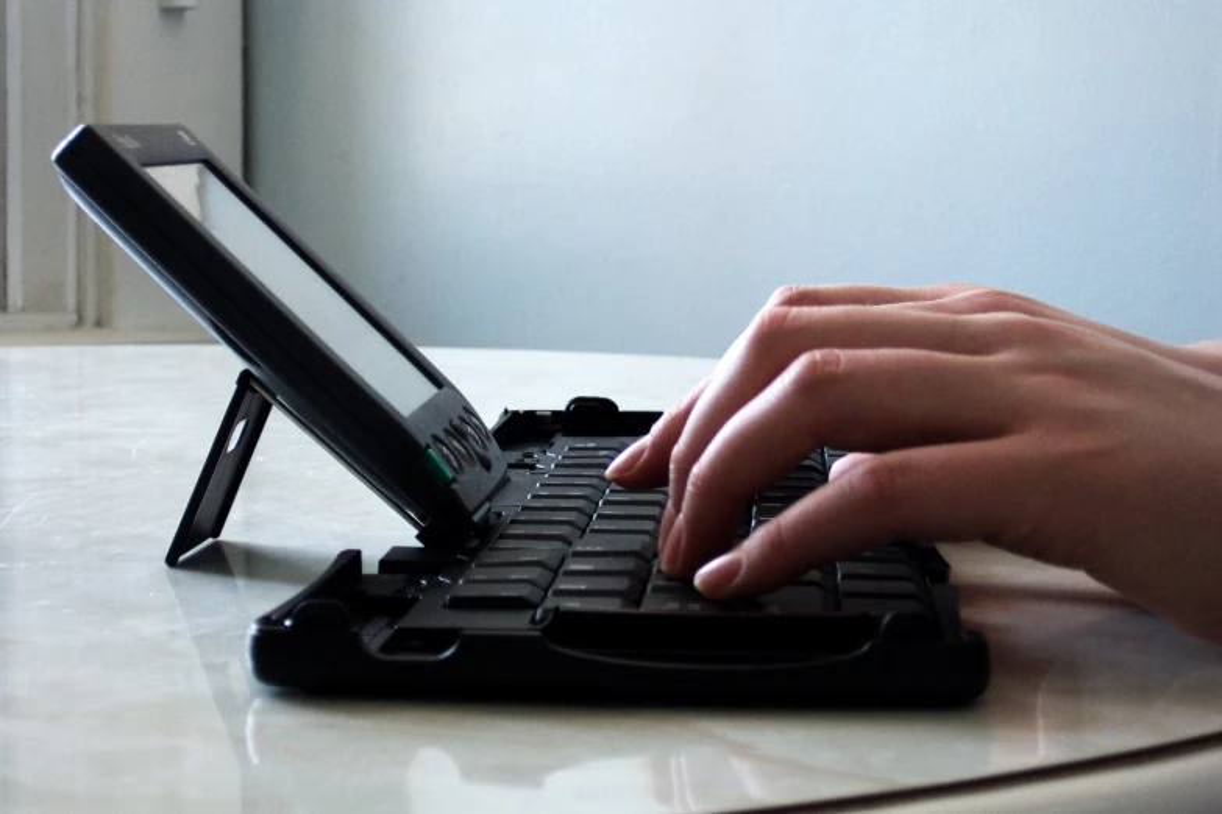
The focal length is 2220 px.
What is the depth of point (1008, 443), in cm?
40.8
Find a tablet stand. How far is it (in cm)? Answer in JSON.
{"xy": [222, 468], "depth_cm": 50.4}
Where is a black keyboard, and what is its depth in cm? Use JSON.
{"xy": [618, 607], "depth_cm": 38.3}
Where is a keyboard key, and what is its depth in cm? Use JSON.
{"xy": [493, 596], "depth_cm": 38.5}
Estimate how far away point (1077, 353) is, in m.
0.43
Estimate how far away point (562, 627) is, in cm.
37.2
